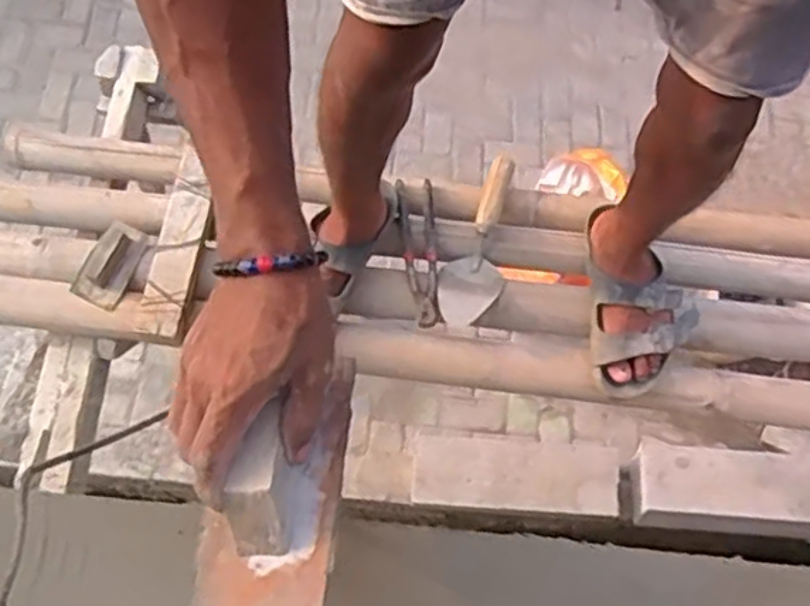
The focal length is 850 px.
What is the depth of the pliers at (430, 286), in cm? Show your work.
Edges: (424, 180), (434, 325)
Actual size across the line of sight ≈ 19.9 cm
Size in pixels = √((434 − 424)² + (325 − 180)²) = 145 px
Distance from the camera = focal length × actual size / size in pixels = 850 × 19.9 / 145 = 116.7 cm
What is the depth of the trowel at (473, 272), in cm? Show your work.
Edges: (514, 164), (440, 314)
Actual size across the line of sight ≈ 23.0 cm
Size in pixels = √((514 − 440)² + (314 − 164)²) = 167 px
Distance from the camera = focal length × actual size / size in pixels = 850 × 23.0 / 167 = 117.1 cm
